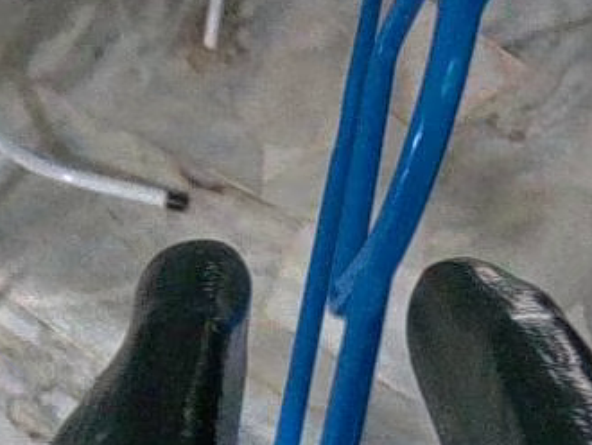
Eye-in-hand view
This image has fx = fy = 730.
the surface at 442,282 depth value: 9.2cm
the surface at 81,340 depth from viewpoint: 93.1cm
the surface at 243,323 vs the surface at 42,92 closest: the surface at 243,323
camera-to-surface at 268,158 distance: 104.5cm
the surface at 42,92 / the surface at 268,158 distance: 41.8cm
